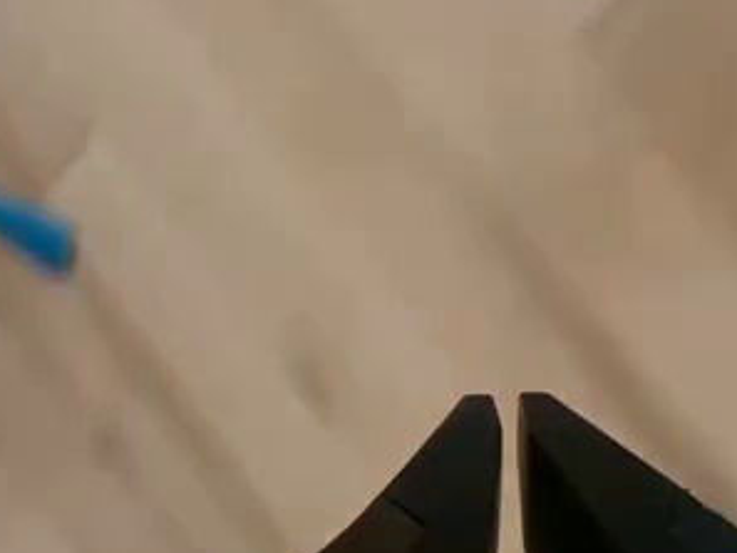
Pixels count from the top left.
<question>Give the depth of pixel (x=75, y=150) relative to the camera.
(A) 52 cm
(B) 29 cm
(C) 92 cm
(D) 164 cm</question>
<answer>(B) 29 cm</answer>
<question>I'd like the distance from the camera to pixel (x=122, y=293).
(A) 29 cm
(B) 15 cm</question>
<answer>(A) 29 cm</answer>
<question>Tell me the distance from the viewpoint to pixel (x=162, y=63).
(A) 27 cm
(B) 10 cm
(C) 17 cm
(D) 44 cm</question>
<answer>(A) 27 cm</answer>
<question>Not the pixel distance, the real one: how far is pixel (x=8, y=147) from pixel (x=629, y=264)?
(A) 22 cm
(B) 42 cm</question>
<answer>(A) 22 cm</answer>
